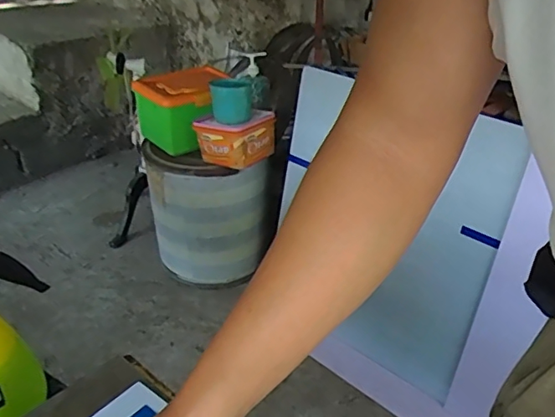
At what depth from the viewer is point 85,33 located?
2430 millimetres

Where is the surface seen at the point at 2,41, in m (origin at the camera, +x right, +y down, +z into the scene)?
(-1.184, -0.723, 2.369)

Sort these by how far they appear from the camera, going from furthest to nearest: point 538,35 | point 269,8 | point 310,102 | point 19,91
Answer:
point 19,91
point 269,8
point 310,102
point 538,35

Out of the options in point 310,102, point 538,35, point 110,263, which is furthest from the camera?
point 110,263

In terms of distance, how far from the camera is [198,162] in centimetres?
158.4

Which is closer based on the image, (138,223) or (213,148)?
(213,148)

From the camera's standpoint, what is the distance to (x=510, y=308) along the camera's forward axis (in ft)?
3.976

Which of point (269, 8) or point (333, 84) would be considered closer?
point (333, 84)

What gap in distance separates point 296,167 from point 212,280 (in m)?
0.498

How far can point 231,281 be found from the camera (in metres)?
1.801

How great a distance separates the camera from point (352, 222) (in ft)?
1.187

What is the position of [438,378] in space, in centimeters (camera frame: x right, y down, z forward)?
(42.9, 45.2, 136.6)

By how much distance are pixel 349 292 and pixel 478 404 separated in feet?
3.481

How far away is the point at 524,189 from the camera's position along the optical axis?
1.104 metres

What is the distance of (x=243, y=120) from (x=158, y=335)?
0.693m

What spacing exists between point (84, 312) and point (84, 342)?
0.368 feet

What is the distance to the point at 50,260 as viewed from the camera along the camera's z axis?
192.0 cm

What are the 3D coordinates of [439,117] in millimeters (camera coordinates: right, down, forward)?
(106, -59, 331)

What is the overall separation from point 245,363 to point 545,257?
0.348 m

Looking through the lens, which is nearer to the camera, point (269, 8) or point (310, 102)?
point (310, 102)

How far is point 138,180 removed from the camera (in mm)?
1999

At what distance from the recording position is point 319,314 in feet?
1.204

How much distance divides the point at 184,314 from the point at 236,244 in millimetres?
273
